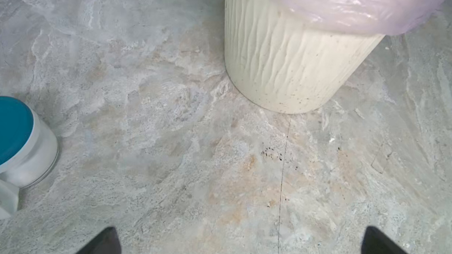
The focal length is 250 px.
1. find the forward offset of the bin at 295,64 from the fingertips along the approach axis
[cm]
23.5 cm or so.
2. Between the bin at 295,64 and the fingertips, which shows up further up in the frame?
The bin at 295,64 is further up in the frame.
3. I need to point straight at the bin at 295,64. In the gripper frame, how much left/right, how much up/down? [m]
Shift 0.072 m right and 0.024 m down.
